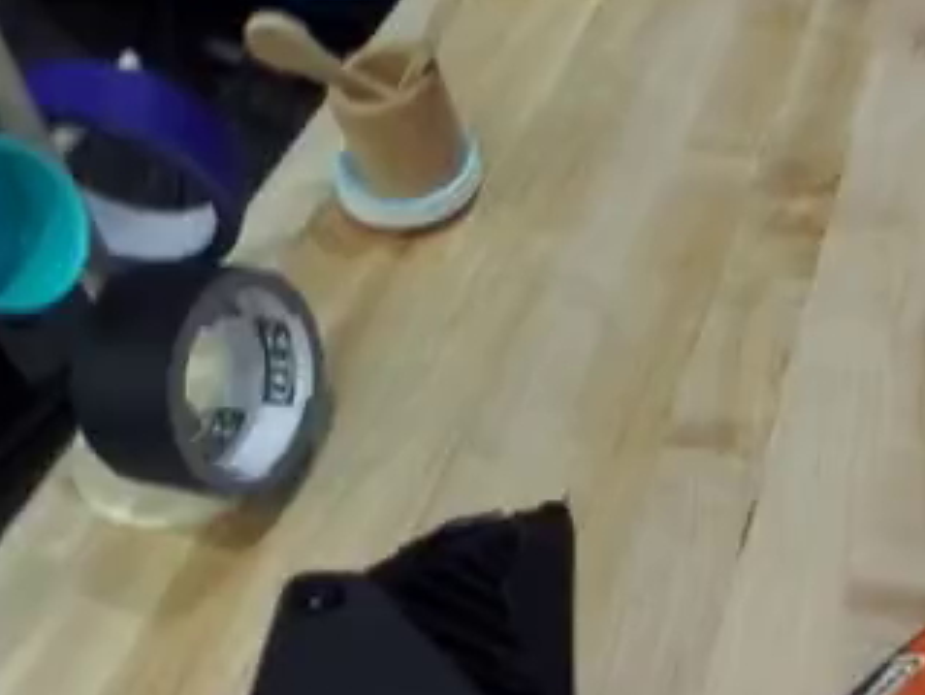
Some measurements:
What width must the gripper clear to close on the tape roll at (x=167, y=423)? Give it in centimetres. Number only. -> 10.2
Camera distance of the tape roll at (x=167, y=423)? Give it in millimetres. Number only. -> 390
